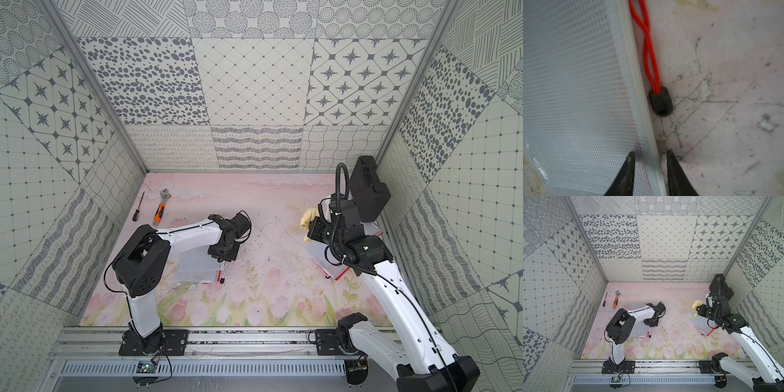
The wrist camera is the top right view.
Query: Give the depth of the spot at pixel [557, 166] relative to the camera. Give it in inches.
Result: 5.3
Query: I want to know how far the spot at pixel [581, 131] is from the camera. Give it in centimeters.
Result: 10.4
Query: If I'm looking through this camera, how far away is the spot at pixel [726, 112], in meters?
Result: 0.075
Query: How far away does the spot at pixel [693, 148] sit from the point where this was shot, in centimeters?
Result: 8.9
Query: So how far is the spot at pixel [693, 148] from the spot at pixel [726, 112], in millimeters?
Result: 36
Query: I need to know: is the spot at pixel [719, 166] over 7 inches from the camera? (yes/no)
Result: No.
